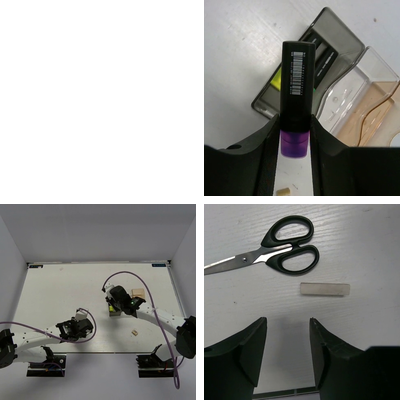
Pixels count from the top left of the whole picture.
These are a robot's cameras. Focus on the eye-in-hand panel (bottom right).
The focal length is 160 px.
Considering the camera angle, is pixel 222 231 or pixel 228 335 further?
pixel 228 335

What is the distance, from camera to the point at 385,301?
0.199m

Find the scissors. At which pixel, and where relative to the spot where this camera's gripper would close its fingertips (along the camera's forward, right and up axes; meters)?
[268, 254], offset (0.035, -0.025, 0.073)

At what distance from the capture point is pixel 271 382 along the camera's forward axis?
0.718 feet

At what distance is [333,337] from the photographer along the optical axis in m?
0.097

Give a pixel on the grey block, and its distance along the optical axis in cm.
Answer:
(324, 289), 17.7 cm

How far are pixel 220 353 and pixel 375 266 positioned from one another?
7.31 inches

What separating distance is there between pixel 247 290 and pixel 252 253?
45mm

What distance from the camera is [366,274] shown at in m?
0.193

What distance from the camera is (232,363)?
0.068 metres

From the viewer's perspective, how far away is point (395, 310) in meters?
0.201

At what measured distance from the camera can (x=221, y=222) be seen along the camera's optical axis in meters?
0.182

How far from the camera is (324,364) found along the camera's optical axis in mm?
76

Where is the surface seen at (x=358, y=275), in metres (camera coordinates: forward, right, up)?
(0.194, 0.066, 0.032)

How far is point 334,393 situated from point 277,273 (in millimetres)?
151

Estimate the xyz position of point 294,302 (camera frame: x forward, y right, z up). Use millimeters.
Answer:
(199, -10, 0)

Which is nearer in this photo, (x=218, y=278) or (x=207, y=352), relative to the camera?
(x=207, y=352)

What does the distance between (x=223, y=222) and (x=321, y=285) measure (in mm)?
136
